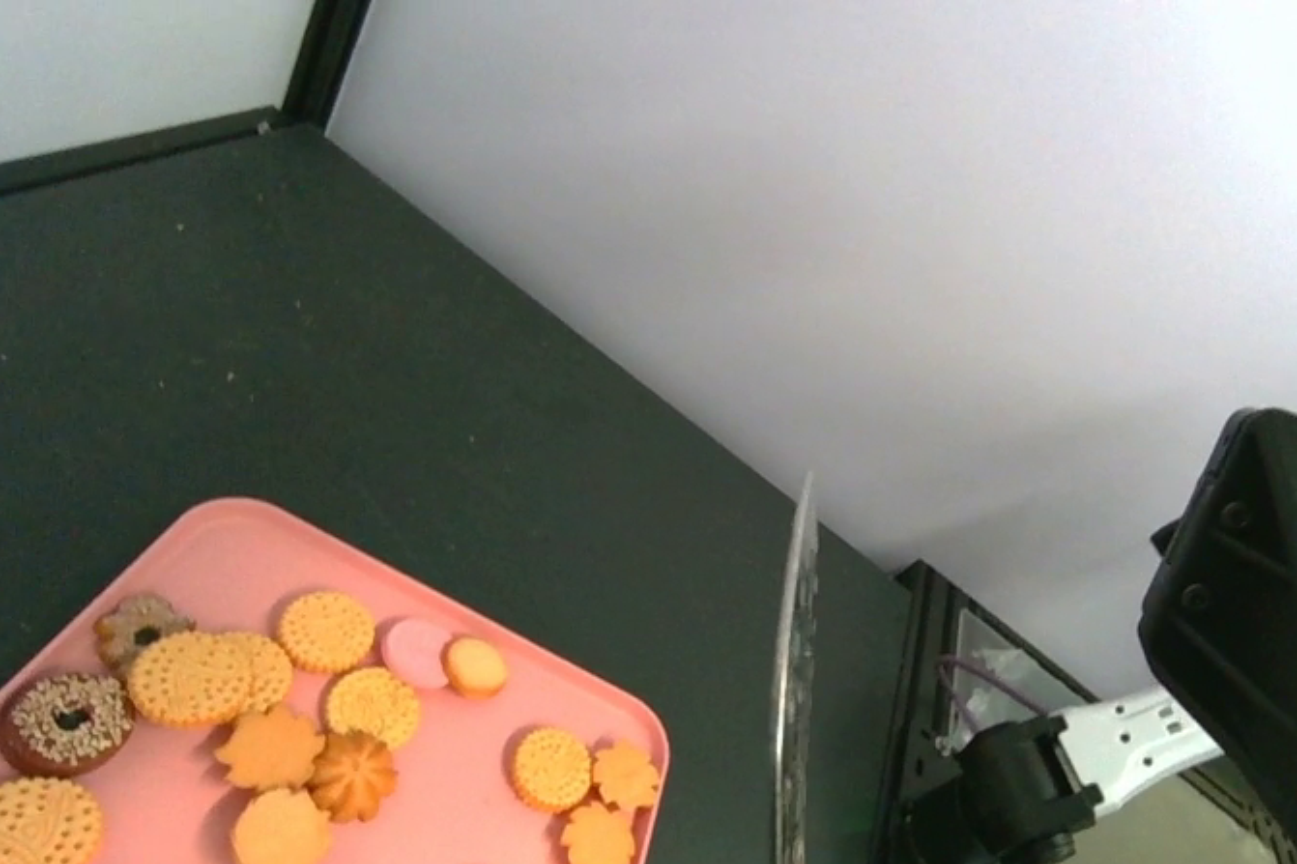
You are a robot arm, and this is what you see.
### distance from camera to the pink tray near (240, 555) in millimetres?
452 mm

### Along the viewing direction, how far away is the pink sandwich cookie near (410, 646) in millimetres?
471 mm

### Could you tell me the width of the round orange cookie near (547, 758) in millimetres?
45 mm

